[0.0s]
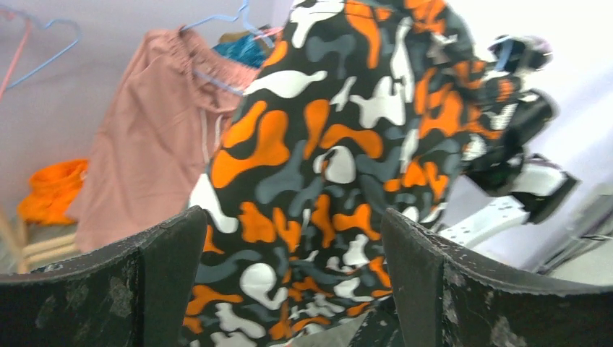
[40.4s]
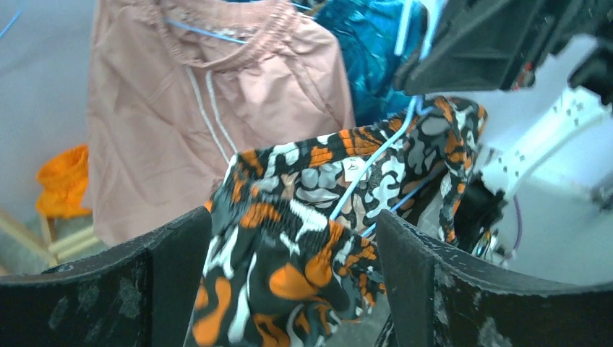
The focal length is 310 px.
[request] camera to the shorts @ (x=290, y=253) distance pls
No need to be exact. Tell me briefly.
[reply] It's about 21cm away.
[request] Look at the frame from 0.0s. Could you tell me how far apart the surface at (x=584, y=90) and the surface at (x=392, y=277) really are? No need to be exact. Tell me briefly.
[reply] Just about 73cm.
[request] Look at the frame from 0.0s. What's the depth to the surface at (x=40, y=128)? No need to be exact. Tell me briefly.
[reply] Around 64cm.
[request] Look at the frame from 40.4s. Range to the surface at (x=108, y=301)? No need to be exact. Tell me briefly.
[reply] The surface at (x=108, y=301) sits about 7cm away.
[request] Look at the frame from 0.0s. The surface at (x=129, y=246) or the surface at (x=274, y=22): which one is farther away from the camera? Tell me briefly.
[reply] I'd go with the surface at (x=274, y=22).
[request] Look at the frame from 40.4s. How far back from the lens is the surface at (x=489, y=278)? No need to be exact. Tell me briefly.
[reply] Roughly 7cm.
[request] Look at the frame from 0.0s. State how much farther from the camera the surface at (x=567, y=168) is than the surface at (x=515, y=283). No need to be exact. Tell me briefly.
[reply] Roughly 62cm.
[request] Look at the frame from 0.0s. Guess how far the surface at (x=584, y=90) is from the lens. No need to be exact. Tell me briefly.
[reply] That's 60cm.
